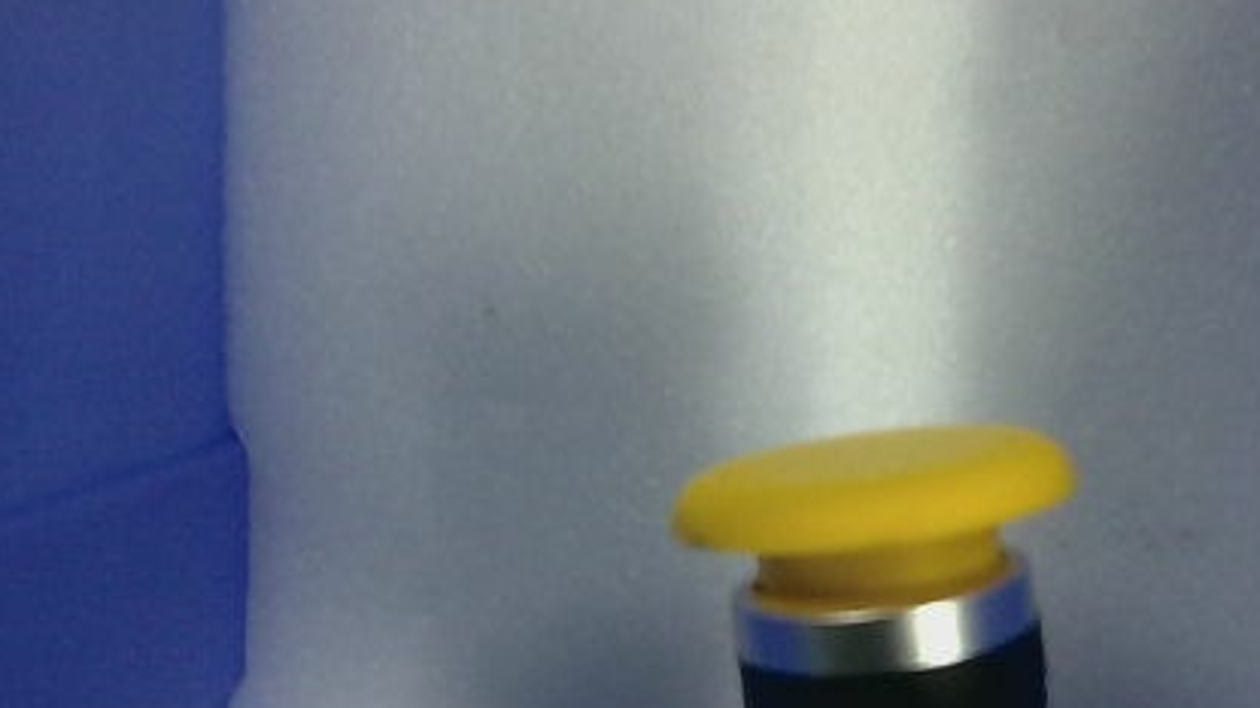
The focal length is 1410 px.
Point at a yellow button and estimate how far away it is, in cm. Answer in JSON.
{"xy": [866, 515], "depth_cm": 13.2}
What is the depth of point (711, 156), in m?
0.183
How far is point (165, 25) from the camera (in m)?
0.164
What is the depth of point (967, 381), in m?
0.185
